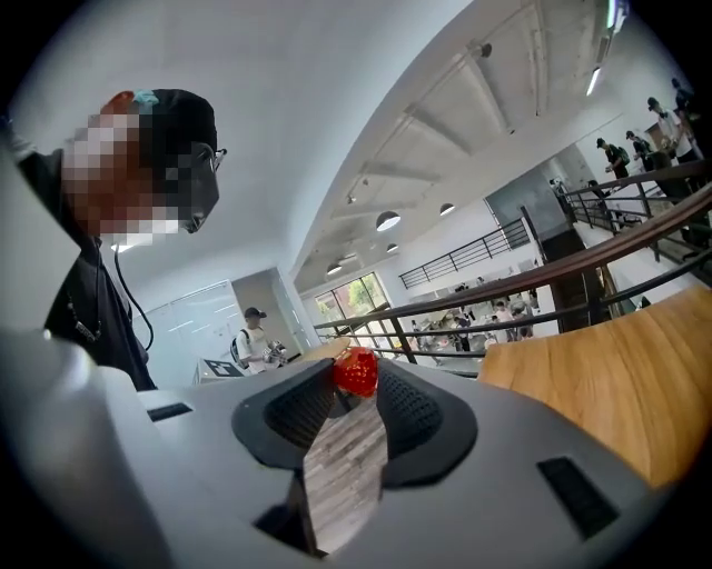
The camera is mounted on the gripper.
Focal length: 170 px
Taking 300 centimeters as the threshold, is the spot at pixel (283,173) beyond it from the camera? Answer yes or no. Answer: no
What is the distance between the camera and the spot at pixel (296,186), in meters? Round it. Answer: approx. 1.50 meters
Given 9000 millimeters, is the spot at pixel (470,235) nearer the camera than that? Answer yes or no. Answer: yes
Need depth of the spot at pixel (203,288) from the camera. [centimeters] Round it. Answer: approx. 177 centimeters
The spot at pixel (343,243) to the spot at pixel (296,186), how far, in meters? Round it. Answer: approx. 3.56 meters
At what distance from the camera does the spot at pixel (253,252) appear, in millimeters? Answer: approx. 2221 millimeters
